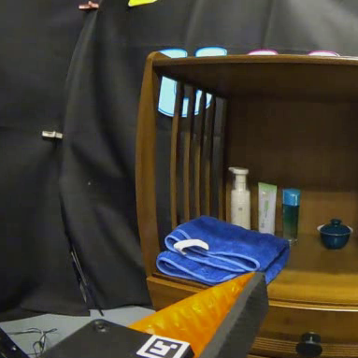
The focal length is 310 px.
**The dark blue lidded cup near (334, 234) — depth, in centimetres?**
54.5 centimetres

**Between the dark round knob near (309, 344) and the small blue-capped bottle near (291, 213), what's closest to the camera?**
The dark round knob

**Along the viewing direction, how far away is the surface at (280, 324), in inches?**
15.2 inches

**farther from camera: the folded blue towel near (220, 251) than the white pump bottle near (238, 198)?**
No

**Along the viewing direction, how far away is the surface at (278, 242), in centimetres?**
49.8 centimetres

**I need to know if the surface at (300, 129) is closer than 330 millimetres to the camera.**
No

